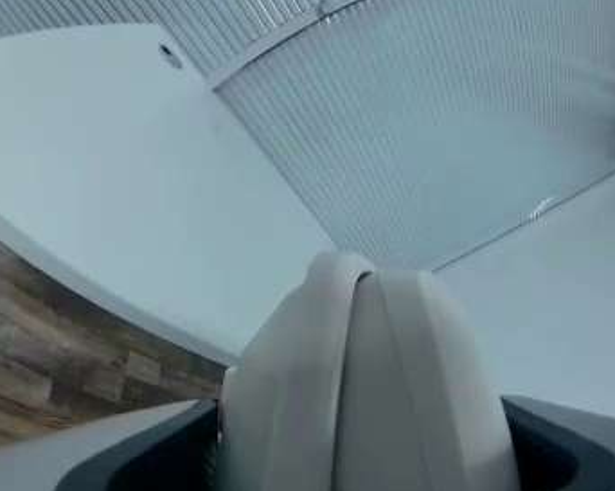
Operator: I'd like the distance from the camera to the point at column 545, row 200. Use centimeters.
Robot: about 98.3 cm
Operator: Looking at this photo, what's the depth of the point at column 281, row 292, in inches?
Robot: about 18.3 in
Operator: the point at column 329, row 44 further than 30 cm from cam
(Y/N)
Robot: Y
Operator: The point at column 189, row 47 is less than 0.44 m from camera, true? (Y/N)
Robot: N
